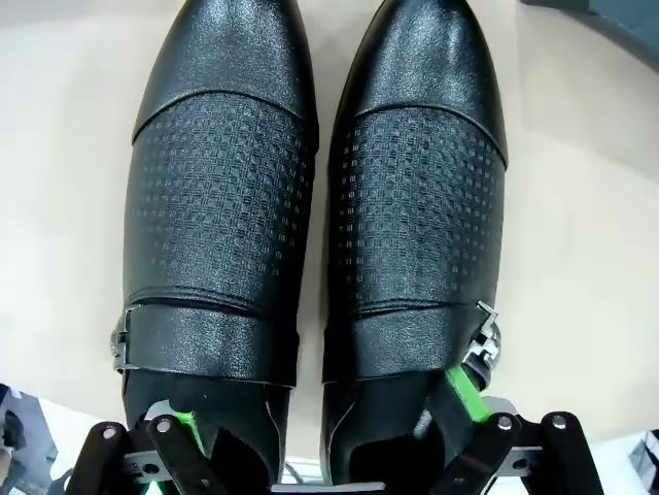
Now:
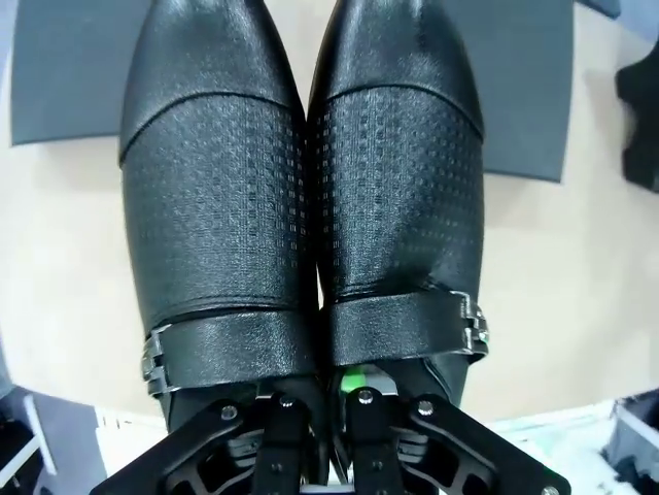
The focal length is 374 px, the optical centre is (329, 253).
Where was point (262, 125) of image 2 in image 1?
moved
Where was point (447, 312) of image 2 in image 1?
moved
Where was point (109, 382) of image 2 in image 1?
[28, 356]
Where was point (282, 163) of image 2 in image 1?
moved
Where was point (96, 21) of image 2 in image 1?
out of view
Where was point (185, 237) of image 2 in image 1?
moved
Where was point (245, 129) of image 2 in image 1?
moved
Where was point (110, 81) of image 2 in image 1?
out of view
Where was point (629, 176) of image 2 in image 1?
out of view
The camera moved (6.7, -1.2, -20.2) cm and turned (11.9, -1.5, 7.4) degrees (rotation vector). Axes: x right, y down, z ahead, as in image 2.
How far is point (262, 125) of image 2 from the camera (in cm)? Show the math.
Same point in image 1: it moved, so can't triangulate
Depth by eye ≈ 11.7 cm
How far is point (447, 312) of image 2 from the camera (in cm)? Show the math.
Same point in image 1: it moved, so can't triangulate
Depth by eye ≈ 11.6 cm
